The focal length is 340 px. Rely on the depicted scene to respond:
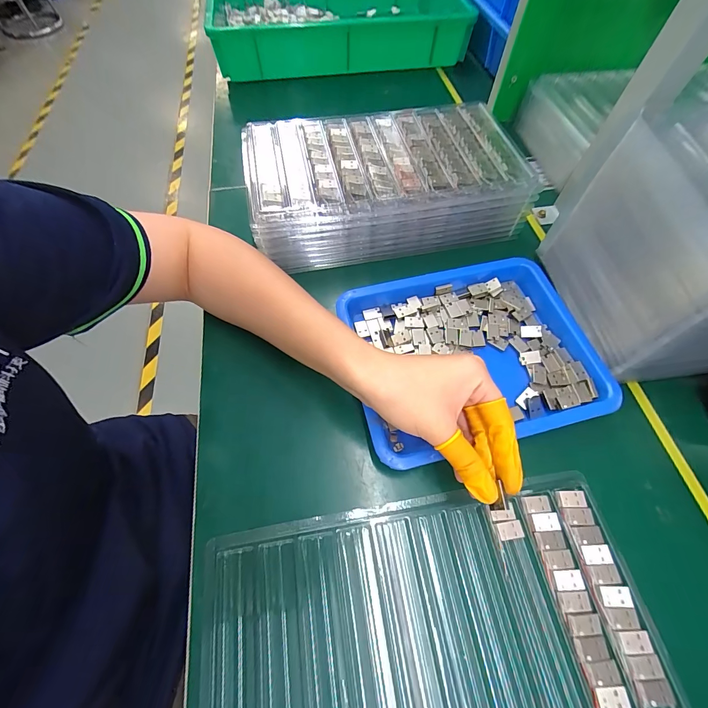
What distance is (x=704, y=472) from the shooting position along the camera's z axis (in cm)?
28.8

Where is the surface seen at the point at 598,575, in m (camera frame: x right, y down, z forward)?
(0.171, 0.155, 0.242)

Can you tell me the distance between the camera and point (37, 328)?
0.717 ft

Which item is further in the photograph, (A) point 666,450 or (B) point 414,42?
(B) point 414,42

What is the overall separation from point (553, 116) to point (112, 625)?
75.7 cm

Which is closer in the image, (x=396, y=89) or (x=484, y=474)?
(x=484, y=474)

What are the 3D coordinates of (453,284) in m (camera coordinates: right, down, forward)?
(0.104, -0.073, 0.349)

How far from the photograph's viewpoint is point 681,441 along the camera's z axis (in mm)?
293

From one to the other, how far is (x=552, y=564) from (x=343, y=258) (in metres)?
0.324

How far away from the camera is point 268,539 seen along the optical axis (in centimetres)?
25.4

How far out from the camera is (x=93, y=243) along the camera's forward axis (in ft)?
0.777

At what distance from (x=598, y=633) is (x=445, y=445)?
0.159m

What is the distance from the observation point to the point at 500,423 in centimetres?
22.1

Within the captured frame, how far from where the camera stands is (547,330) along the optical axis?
1.073 ft

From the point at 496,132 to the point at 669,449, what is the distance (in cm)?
35.5

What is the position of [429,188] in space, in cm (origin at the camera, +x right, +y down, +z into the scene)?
(7.7, -16.8, 33.8)

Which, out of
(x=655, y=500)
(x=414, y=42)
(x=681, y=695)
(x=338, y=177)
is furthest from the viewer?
(x=414, y=42)

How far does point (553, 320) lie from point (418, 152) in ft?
0.745

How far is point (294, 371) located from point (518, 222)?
294 millimetres

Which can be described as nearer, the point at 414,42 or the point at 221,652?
the point at 221,652

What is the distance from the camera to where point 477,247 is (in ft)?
1.295

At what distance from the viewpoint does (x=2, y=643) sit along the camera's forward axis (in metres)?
0.190

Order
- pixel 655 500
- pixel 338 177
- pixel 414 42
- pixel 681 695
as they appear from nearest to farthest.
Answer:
pixel 681 695, pixel 655 500, pixel 338 177, pixel 414 42
